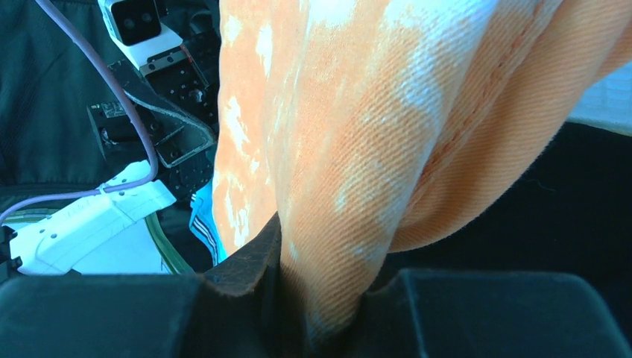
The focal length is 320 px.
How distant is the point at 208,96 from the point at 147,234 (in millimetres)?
329

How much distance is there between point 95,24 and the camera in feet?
1.631

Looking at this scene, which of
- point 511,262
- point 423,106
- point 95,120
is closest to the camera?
point 423,106

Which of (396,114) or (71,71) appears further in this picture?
(71,71)

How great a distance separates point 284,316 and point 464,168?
0.204ft

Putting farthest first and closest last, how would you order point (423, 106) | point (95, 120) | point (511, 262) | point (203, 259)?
point (203, 259), point (95, 120), point (511, 262), point (423, 106)

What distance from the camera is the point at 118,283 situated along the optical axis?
3.2cm

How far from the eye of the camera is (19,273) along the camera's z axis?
364 millimetres

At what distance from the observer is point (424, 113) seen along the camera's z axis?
6.4 centimetres

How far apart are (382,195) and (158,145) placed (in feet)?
0.942

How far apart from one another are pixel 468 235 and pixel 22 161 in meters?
0.704

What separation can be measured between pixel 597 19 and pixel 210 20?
0.447m

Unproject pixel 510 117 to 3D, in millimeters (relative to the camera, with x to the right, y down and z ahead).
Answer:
(49, -15, 80)

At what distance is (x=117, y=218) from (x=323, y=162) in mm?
429

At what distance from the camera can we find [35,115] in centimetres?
53.9

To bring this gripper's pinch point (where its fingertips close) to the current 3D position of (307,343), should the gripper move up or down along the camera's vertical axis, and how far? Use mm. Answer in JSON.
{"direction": "down", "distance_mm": 21}

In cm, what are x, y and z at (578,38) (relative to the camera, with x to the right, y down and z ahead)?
(5.8, -3.1, 7.0)

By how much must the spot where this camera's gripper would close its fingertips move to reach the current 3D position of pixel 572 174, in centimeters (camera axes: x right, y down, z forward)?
(17.6, -2.1, 6.4)

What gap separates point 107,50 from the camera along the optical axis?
0.513m

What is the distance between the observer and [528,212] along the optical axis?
234mm

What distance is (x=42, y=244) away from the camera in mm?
380

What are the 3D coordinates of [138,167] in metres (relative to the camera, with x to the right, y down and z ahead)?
(-0.221, -0.014, 0.406)

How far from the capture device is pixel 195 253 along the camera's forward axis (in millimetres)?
520

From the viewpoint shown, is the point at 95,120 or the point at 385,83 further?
the point at 95,120

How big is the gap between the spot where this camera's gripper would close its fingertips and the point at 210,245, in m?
0.400

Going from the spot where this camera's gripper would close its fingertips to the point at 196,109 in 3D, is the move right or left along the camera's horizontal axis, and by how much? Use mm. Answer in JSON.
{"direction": "left", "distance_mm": 122}

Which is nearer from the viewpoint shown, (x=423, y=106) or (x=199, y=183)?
(x=423, y=106)
